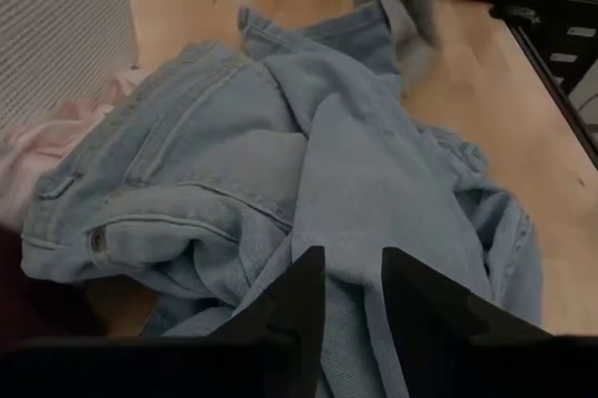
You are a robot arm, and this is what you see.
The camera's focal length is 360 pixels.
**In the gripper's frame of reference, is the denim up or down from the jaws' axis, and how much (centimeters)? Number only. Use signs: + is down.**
-1.2

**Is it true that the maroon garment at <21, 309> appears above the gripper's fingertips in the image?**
No

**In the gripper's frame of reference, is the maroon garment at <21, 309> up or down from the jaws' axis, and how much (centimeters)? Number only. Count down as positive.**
5.2

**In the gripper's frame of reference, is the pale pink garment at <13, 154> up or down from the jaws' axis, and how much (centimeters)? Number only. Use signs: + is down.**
-1.6

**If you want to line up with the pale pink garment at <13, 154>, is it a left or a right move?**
left

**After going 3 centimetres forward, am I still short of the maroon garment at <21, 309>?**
Yes

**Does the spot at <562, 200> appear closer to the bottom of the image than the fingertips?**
No

